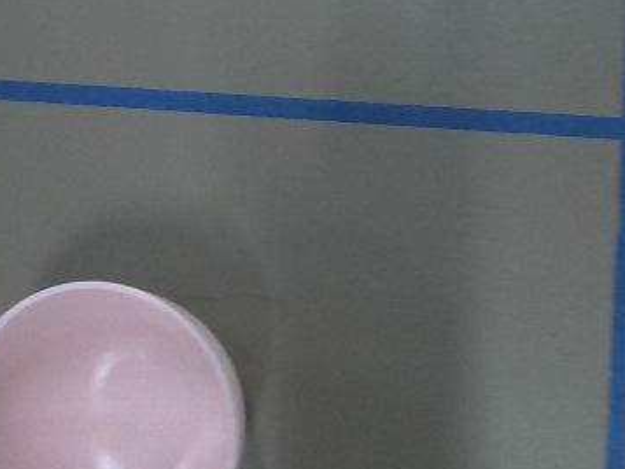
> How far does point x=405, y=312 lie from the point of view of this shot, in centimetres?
37.0
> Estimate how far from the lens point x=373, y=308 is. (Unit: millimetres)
373
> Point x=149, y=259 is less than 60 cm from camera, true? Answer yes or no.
yes
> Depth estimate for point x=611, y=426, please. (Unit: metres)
0.353
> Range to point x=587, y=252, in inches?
13.9
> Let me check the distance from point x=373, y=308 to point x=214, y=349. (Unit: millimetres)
76
